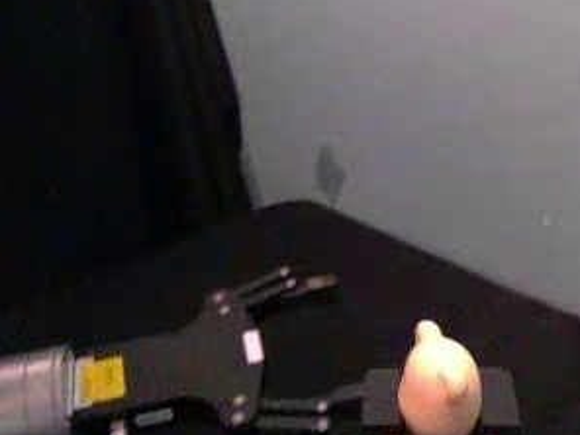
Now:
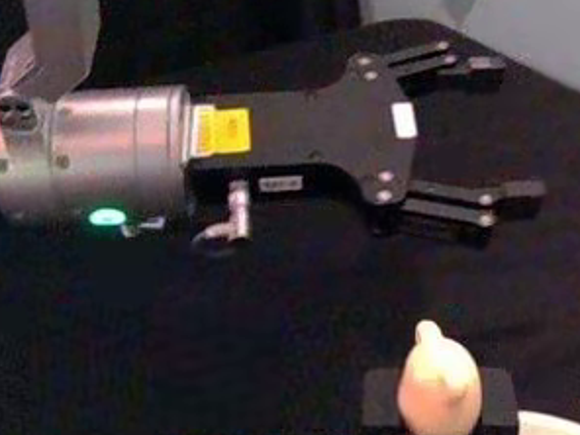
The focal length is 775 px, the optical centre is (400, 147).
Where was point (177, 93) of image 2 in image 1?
[60, 353]
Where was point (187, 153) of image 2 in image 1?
[71, 406]
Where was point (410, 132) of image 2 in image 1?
[258, 356]
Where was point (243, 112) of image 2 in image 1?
[118, 360]
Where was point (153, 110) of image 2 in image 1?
[40, 372]
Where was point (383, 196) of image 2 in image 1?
[237, 418]
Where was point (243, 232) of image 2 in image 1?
out of view
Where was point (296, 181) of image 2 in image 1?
[167, 412]
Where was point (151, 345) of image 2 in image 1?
out of view
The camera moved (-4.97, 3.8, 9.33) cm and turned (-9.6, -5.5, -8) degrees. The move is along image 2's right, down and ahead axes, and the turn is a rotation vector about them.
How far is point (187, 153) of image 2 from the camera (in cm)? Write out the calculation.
Same point in image 1: (71, 406)
Lens distortion: small
Without the rotation = (71, 406) rotated by (9.6, 5.5, 8) degrees = (144, 223)
Disparity in y = 223 - 153 = 70 px
Pixels from centre = 223 - 147 = 76 px
Depth = (focal length * move down - pixels from centre * move ahead) / disparity = (775 * 3.8 - 76 * 9.33) / 70 = (2945 - 709.08) / 70 = 2235.92 / 70 = 31.9 cm
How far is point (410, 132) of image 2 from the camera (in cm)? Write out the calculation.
Same point in image 1: (258, 356)
Lens distortion: small
Without the rotation = (258, 356) rotated by (9.6, 5.5, 8) degrees = (319, 204)
Disparity in x = 319 - 410 = -91 px
Pixels from centre = 319 - 400 = -81 px
Depth = (focal length * move right - pixels from centre * move ahead) / disparity = (775 * (-4.97) - (-81) * 9.33) / (-91) = (-3851.75 - (-755.73)) / (-91) = -3096.02 / (-91) = 34.0 cm
